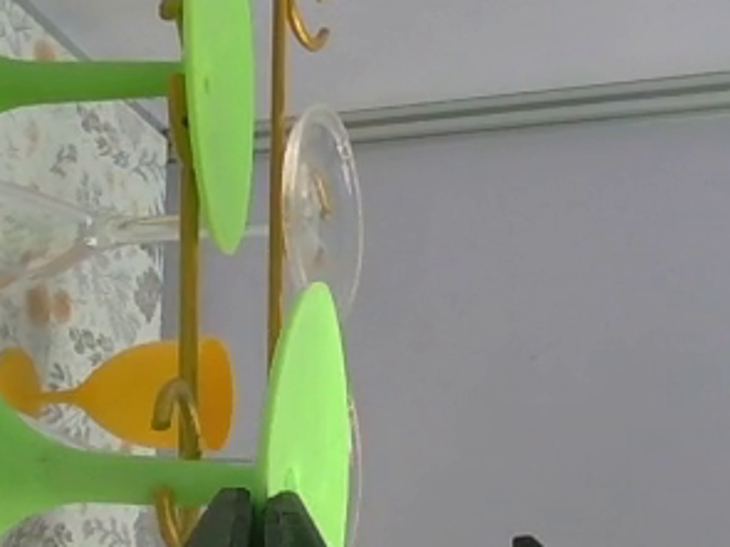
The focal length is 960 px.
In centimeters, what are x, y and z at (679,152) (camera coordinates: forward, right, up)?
(100.5, 31.0, 11.7)

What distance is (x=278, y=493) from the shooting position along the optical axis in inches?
5.29

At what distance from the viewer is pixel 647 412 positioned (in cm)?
95.0

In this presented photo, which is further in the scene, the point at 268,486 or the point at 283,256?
the point at 283,256

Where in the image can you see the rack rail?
[189,271]

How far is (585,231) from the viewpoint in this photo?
1.00 metres

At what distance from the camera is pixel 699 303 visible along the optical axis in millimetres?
965

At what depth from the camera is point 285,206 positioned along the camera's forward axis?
29.8 cm

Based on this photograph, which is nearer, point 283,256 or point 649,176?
point 283,256

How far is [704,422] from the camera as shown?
937mm

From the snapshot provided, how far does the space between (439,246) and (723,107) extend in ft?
1.00

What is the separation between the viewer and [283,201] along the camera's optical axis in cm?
29.8

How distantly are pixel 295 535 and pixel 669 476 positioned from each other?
884mm

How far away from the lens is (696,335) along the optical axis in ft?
3.14

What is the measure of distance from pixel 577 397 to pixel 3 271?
715 millimetres

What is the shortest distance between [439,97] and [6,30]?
448 millimetres

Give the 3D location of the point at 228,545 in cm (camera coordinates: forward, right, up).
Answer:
(10.9, -1.6, -3.2)

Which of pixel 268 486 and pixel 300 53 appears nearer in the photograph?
pixel 268 486
